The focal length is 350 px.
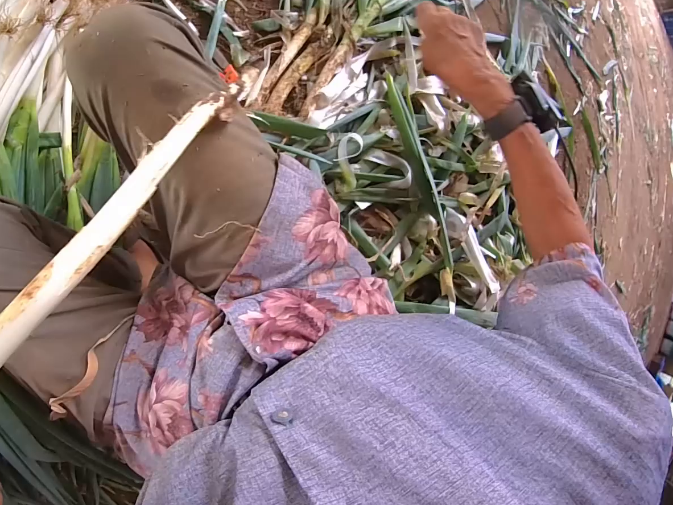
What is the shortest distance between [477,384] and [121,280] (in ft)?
1.489

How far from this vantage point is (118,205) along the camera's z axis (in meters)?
0.146

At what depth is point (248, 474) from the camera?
0.172 meters

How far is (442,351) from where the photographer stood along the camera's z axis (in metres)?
0.227

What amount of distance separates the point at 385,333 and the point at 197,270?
18.6 centimetres

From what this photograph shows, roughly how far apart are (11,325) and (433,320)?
0.934 feet

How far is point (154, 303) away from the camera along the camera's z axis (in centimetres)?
34.4

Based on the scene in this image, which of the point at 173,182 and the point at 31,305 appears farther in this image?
the point at 173,182

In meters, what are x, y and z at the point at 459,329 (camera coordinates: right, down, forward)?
(0.100, 0.061, 0.262)

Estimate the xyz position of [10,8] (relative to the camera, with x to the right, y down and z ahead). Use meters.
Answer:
(-0.380, -0.308, 0.205)

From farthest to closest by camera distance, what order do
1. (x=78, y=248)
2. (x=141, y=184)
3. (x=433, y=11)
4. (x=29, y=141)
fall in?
1. (x=29, y=141)
2. (x=433, y=11)
3. (x=141, y=184)
4. (x=78, y=248)

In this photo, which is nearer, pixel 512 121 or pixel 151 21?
pixel 151 21

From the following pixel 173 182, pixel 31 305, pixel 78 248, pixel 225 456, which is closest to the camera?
pixel 31 305

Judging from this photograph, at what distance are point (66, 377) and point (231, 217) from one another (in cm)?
22.9

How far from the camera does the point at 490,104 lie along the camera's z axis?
1.016 ft

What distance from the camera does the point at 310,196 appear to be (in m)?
0.319

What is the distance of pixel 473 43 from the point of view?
31.1 centimetres

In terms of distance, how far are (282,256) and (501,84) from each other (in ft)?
0.941

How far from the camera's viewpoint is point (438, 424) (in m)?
0.185

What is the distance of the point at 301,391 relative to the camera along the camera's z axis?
0.215 metres

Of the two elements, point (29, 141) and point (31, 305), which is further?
point (29, 141)

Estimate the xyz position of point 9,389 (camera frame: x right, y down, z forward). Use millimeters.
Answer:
(-375, 186, 259)

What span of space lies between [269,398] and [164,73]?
243 mm
